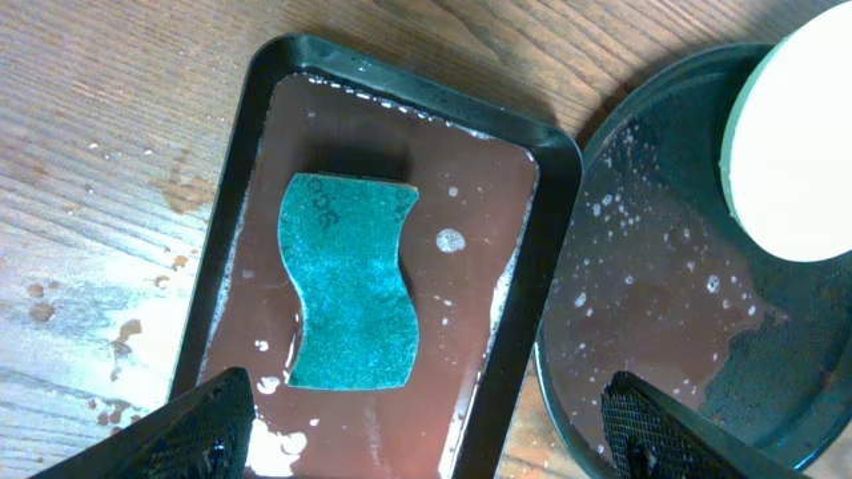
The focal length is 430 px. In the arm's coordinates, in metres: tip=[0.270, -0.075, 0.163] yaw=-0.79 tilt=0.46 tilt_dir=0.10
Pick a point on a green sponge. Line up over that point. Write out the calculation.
Green sponge: pixel (349, 282)
Spot straight below the gripper: (345, 277)
Error right in the picture ~ 0.003 m
Error up in the picture ~ -0.003 m
Picture right, in the arm's axes = (cos(yaw), sin(yaw)) = (cos(-0.79), sin(-0.79)) = (0.704, -0.710)
Picture up, in the arm's axes = (-sin(yaw), cos(yaw)) = (0.710, 0.704)
Move = error right * picture right + error up * picture up = 0.003 * (0.704, -0.710) + (-0.003) * (0.710, 0.704) = (0.000, -0.004) m
New position = tip + move = (0.270, -0.075) + (0.000, -0.004) = (0.270, -0.079) m
Length of the move = sqrt(0.000**2 + (-0.004)**2) = 0.004 m
Lined up already (within 0.02 m)? 0.004 < 0.02, so yes
